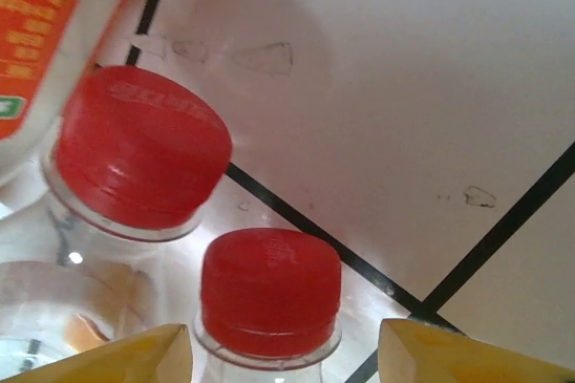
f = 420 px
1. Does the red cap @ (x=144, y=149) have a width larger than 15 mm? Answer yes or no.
Yes.
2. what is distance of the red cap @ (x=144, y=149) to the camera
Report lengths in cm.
It's 6.5 cm away.
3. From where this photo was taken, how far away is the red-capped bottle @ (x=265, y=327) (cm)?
Around 7.9 cm.
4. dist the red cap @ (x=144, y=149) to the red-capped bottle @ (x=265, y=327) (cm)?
It comes to 4.0 cm.
